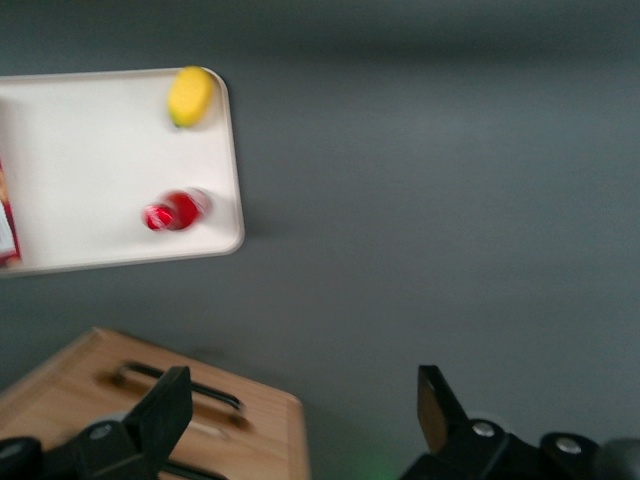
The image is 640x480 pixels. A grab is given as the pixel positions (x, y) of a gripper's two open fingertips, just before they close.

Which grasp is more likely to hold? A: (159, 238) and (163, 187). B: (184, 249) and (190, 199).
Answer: A

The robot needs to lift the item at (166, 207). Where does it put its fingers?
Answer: [[171, 179], [173, 249]]

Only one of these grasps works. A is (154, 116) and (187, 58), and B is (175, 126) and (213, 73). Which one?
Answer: B

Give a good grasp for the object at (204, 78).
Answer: [[168, 88], [216, 109]]

